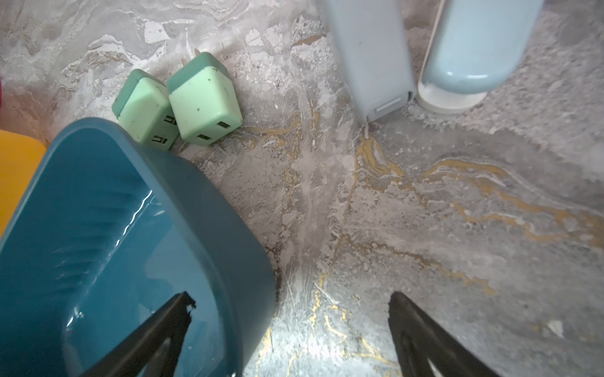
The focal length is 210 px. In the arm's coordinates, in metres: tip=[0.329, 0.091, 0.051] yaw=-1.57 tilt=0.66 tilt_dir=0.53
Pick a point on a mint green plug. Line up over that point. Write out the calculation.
Mint green plug: pixel (204, 102)
Going straight down, the gripper lands at: (315, 280)
Offset right in the picture ≈ -0.065 m
Offset up in the picture ≈ 0.104 m
Picture right, in the arm's axes = (cos(yaw), sin(yaw)) = (cos(-1.57), sin(-1.57)) = (0.001, -1.000)
Picture up, in the arm's axes = (-sin(yaw), cos(yaw)) = (1.000, 0.001)
Move = offset right · picture right + offset up · picture up = -0.065 · (0.001, -1.000) + 0.104 · (1.000, 0.001) = (0.104, 0.065) m
Target = tip + move = (0.329, 0.091) + (0.104, 0.065) = (0.433, 0.156) m
Length of the move = √(0.104² + 0.065²) = 0.123 m
Lined up before moving (within 0.02 m)? 0.123 ≥ 0.02, so no
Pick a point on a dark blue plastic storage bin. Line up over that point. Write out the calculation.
Dark blue plastic storage bin: pixel (124, 232)
Going straight down, the gripper lands at: (315, 280)
Offset right in the picture ≈ -0.175 m
Offset up in the picture ≈ 0.020 m
Picture right, in the arm's axes = (cos(yaw), sin(yaw)) = (cos(-1.57), sin(-1.57)) = (0.001, -1.000)
Picture up, in the arm's axes = (-sin(yaw), cos(yaw)) = (1.000, 0.001)
Move = offset right · picture right + offset up · picture up = -0.175 · (0.001, -1.000) + 0.020 · (1.000, 0.001) = (0.020, 0.175) m
Target = tip + move = (0.329, 0.091) + (0.020, 0.175) = (0.349, 0.266) m
Length of the move = √(0.020² + 0.175²) = 0.176 m
Lined up before moving (within 0.02 m)? 0.176 ≥ 0.02, so no
